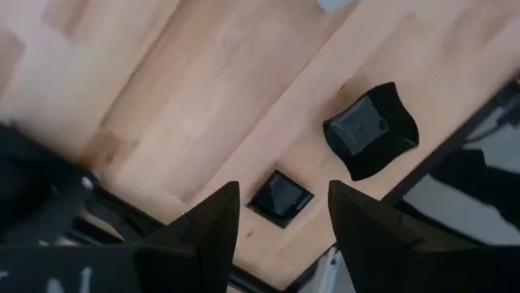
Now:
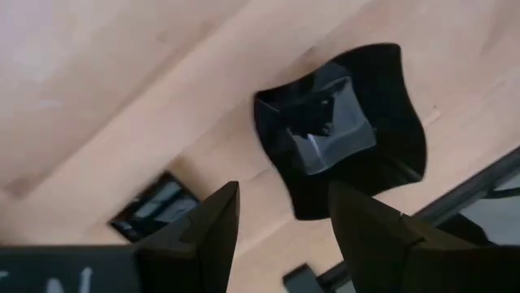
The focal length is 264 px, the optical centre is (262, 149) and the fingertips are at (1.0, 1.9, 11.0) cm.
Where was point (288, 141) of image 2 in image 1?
[339, 140]
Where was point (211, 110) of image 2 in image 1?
[292, 131]
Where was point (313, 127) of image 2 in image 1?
[353, 131]
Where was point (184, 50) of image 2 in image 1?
[273, 102]
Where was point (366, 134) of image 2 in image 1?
[382, 126]
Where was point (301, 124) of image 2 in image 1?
[347, 131]
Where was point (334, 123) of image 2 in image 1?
[364, 126]
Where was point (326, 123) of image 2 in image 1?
[360, 127]
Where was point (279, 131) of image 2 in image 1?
[335, 137]
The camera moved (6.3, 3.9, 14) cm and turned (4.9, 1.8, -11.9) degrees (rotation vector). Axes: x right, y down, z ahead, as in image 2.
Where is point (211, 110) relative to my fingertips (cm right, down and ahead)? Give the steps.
In image 1: (292, 131)
Lens distortion: small
With the camera's turn undone = (292, 131) rotated by (-4.9, -1.8, 11.9) degrees = (284, 159)
Parallax in x = 284 − 211 = 73 px
Pixels from centre = 284 − 262 = 22 px
Depth = (focal length × move right − pixels from centre × move ahead) ÷ parallax = (264 × 6.3 − 22 × 14) ÷ 73 = (1663.2 − 308) ÷ 73 = 1355.2 ÷ 73 = 18.6 cm
Right of the camera = (x − centre x) × depth ÷ focal length = (211 − 262) × 18.6 ÷ 264 = -3.6 cm
Down from the camera = (y − centre y) × depth ÷ focal length = (110 − 149) × 18.6 ÷ 264 = -2.7 cm
From the fingertips = (right, down, depth) − fingertips = (-3.6, -2.7, 18.6) − (1.0, 1.9, 11.0) = (-4.6, -4.6, 7.6) cm
Is that point where the fingertips would close? no
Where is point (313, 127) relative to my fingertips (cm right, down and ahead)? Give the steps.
In image 1: (353, 131)
Lens distortion: small
With the camera's turn undone = (353, 131) rotated by (-4.9, -1.8, 11.9) degrees = (343, 172)
Parallax in y = 172 − 127 = 45 px
Pixels from centre = 172 − 149 = 23 px
Depth = (focal length × move down − pixels from centre × move ahead) ÷ parallax = (264 × 3.9 − 23 × 14) ÷ 45 = (1029.6 − 322) ÷ 45 = 707.6 ÷ 45 = 15.7 cm
Right of the camera = (x − centre x) × depth ÷ focal length = (313 − 262) × 15.7 ÷ 264 = 3.0 cm
Down from the camera = (y − centre y) × depth ÷ focal length = (127 − 149) × 15.7 ÷ 264 = -1.3 cm
From the fingertips = (right, down, depth) − fingertips = (3.0, -1.3, 15.7) − (1.0, 1.9, 11.0) = (2.0, -3.2, 4.7) cm
Is that point where the fingertips would close? no
